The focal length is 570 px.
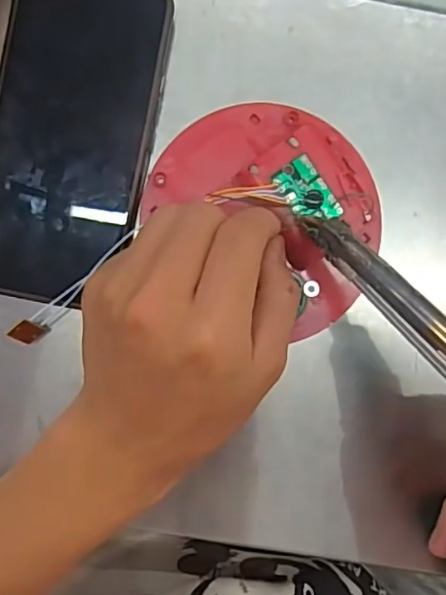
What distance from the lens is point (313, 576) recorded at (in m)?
0.368

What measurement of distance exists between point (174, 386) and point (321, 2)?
217mm

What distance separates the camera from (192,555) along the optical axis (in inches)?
14.53

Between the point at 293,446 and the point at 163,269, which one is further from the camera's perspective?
the point at 293,446

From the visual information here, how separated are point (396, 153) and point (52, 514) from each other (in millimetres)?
246

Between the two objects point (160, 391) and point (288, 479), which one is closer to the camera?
point (160, 391)

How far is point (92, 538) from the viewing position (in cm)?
25.5

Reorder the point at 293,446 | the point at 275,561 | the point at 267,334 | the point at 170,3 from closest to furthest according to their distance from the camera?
the point at 267,334
the point at 170,3
the point at 275,561
the point at 293,446

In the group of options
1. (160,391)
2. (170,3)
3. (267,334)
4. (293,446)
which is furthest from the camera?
(293,446)

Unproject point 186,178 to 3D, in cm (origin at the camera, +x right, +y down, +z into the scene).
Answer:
(-1.9, -6.1, 29.5)

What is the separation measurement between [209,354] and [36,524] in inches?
4.57

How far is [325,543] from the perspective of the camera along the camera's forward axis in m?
0.574

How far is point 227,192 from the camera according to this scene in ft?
0.901

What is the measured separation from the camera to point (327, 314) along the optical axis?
0.292m

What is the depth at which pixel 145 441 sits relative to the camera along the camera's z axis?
243 millimetres

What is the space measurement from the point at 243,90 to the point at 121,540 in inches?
11.46

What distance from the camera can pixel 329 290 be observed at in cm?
29.1

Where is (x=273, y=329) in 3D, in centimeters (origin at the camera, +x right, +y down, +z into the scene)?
(2.2, 1.4, 25.3)

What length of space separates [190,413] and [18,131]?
0.545 feet

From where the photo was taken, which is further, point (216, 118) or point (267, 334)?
point (216, 118)

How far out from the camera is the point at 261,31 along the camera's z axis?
298 mm

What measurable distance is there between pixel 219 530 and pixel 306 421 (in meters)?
0.166

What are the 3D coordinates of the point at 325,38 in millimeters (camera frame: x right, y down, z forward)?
(54, -136, 299)
